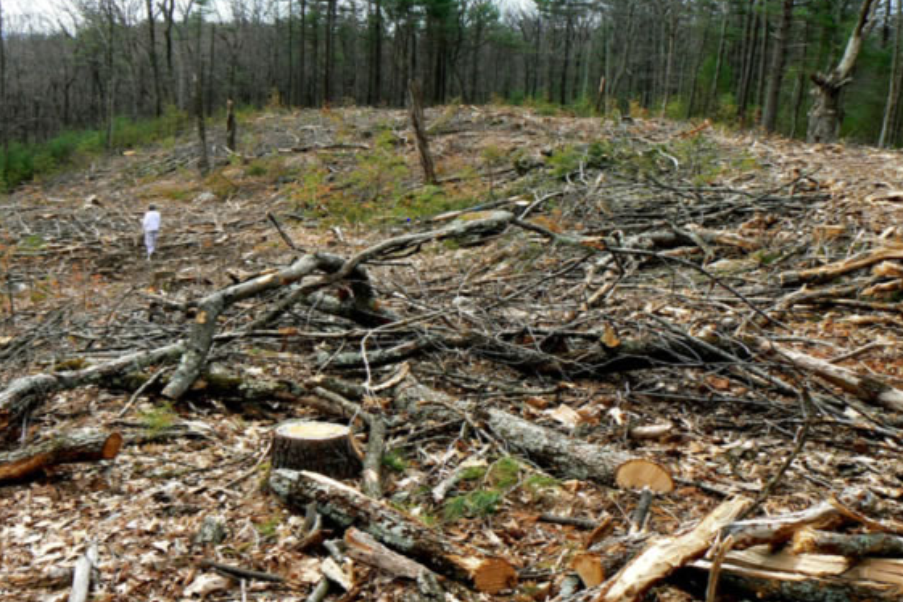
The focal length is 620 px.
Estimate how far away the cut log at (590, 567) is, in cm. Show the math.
Opposite edges: (588, 551), (588, 588)
True span ≈ 13.7 cm
Apparent span = 588 - 551 = 37 px
Distance from the camera = focal length * true span / apparent span = 620 * 13.7 / 37 = 229.6 cm
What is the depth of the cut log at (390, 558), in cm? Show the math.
Opposite edges: (343, 536), (419, 579)
True span ≈ 36.1 cm
Apparent span = sqrt((419 - 343)^2 + (579 - 536)^2) = 87 px
Distance from the camera = focal length * true span / apparent span = 620 * 36.1 / 87 = 257.3 cm
